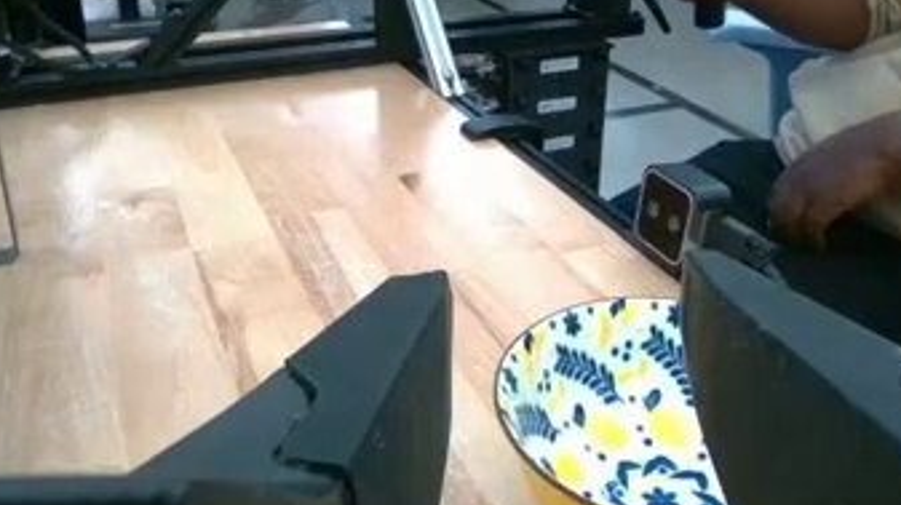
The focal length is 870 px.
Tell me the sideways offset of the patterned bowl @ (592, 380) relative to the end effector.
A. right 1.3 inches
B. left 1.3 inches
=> A. right 1.3 inches
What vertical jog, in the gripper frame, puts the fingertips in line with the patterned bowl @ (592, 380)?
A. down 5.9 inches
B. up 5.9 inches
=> A. down 5.9 inches
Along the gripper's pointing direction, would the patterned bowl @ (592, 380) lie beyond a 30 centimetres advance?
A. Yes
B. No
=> B. No
